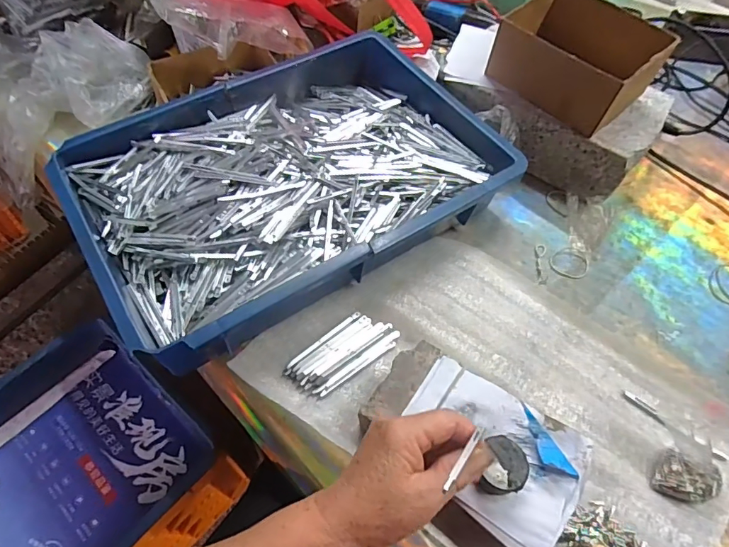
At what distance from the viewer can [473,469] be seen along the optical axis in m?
0.298

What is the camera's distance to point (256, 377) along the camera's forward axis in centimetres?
42.0

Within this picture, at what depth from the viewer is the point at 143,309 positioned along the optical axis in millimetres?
406

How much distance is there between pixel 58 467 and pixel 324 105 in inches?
23.28

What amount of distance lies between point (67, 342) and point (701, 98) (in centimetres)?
95.8

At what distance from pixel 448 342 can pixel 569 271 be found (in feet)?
0.557

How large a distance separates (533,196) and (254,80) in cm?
35.9

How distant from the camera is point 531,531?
0.346 meters

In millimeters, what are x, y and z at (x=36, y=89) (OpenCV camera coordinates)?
(-401, -225, 537)

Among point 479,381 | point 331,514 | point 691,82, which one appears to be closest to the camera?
point 331,514

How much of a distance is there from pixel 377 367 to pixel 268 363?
10.4cm

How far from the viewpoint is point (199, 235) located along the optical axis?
450 mm

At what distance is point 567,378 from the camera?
447 millimetres

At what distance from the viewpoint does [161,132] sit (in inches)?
19.65

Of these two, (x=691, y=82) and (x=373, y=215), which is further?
(x=691, y=82)

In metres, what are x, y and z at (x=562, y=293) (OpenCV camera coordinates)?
(0.205, 0.021, 0.501)

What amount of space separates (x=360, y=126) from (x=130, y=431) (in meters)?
0.518

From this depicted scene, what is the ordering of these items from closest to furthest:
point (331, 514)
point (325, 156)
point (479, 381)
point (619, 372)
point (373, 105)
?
point (331, 514), point (479, 381), point (619, 372), point (325, 156), point (373, 105)

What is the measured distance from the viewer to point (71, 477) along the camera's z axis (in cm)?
58.8

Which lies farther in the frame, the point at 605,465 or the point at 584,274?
the point at 584,274

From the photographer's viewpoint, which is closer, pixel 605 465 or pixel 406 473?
pixel 406 473

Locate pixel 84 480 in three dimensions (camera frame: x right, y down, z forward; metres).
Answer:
(-0.373, 0.276, 0.589)

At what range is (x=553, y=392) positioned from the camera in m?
0.436
